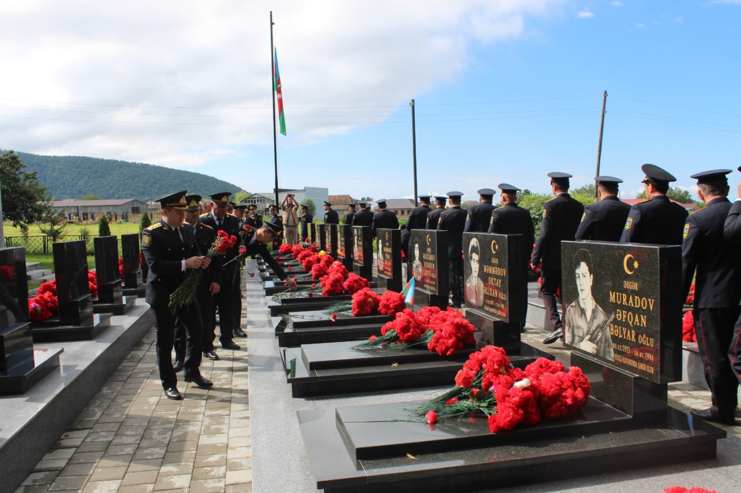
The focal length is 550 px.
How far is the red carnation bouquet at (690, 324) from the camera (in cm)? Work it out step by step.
Edge pixels: (689, 310), (689, 341)
Actual size ≈ 29.6 cm
Apparent size = 341 - 310 = 31 px
Distance = focal length · actual size / apparent size = 550 · 29.6 / 31 = 525.2 cm
